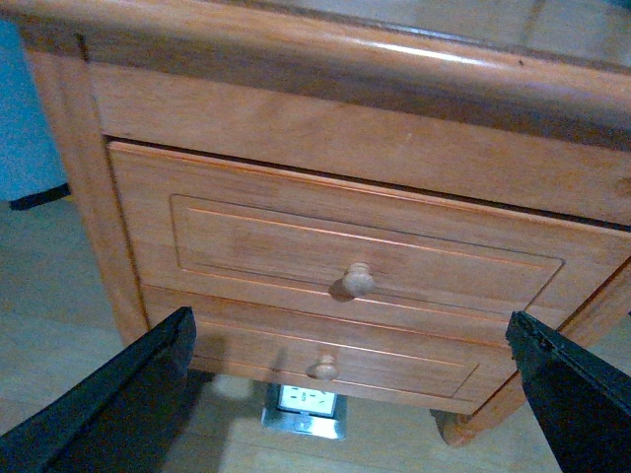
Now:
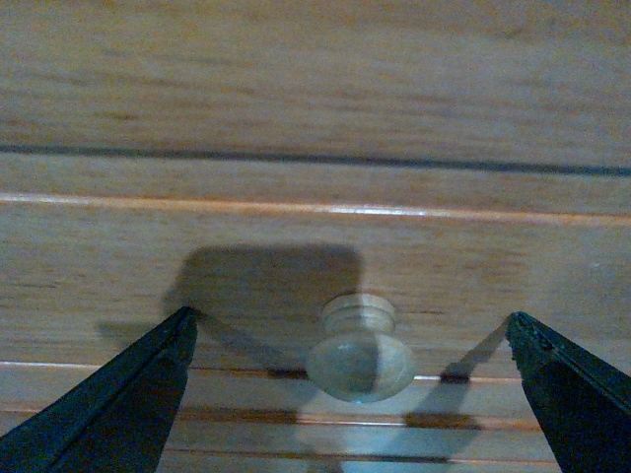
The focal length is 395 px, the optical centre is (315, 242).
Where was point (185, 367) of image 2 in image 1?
on the gripper
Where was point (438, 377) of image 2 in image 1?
[382, 302]
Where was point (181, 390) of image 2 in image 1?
on the gripper
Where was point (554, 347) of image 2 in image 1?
on the gripper
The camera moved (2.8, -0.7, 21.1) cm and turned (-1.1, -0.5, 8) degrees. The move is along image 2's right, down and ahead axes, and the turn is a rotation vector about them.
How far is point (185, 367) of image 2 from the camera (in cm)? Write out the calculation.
In image 1: it moves with the camera, so can't triangulate
Estimated depth ≈ 9.4 cm
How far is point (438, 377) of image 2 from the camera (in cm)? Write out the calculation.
In image 1: (382, 302)
Lens distortion: small
With the camera's turn undone = (382, 302) rotated by (1.1, 0.5, -8) degrees = (393, 284)
Disparity in y = 284 - 377 = -93 px
Pixels from centre = 284 - 242 = 42 px
Depth = (focal length · move down - pixels from centre · move ahead) / disparity = (395 · (-0.7) - 42 · 21.1) / (-93) = (-276.5 - 886.2) / (-93) = -1162.7 / (-93) = 12.5 cm
